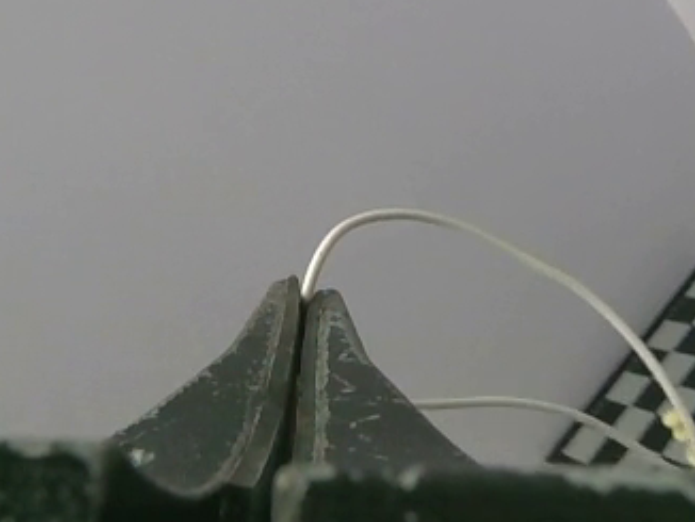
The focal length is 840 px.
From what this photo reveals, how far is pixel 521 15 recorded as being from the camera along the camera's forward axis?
0.815 metres

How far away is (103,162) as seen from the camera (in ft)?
2.146

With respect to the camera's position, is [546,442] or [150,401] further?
[546,442]

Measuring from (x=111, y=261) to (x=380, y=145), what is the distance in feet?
0.847

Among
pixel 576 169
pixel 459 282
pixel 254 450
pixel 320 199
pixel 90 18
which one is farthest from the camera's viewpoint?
pixel 576 169

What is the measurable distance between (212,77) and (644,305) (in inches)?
20.18

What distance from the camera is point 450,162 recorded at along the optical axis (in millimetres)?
786

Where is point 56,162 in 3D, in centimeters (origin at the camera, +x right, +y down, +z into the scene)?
(-22.5, -7.6, 64.0)

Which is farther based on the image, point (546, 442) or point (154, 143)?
point (546, 442)

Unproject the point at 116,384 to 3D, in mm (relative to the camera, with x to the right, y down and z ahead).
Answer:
(-183, 97, 666)

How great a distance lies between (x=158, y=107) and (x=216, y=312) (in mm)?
174

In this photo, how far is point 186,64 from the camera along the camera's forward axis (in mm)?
679

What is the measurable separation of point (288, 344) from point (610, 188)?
80.7 centimetres

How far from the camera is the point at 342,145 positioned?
0.740m

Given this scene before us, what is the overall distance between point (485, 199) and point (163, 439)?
29.13 inches

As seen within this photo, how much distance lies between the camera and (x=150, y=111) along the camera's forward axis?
0.668m

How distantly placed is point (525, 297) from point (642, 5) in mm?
345

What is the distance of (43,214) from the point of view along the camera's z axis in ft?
2.092

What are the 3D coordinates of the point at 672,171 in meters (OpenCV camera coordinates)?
(0.353, -0.098, 0.900)

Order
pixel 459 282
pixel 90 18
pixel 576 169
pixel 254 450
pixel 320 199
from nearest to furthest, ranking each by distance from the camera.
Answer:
pixel 254 450 → pixel 90 18 → pixel 320 199 → pixel 459 282 → pixel 576 169

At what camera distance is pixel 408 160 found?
0.767 metres

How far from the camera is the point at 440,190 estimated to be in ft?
2.566

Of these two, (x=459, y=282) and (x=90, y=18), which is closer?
(x=90, y=18)
